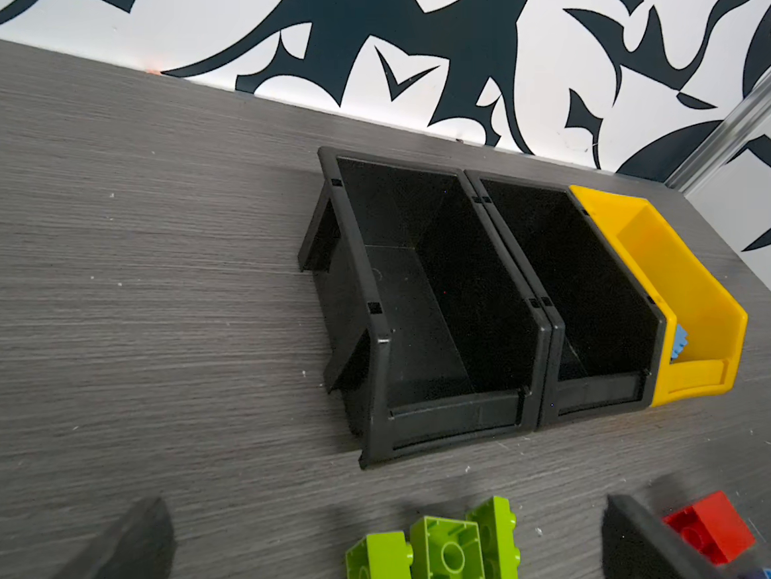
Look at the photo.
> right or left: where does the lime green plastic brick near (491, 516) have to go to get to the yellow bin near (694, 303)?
right
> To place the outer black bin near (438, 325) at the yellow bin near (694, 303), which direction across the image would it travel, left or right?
right
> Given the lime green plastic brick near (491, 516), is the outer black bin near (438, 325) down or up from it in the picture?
up
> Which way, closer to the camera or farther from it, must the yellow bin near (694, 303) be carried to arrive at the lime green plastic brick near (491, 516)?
closer
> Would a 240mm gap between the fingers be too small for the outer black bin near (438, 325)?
no
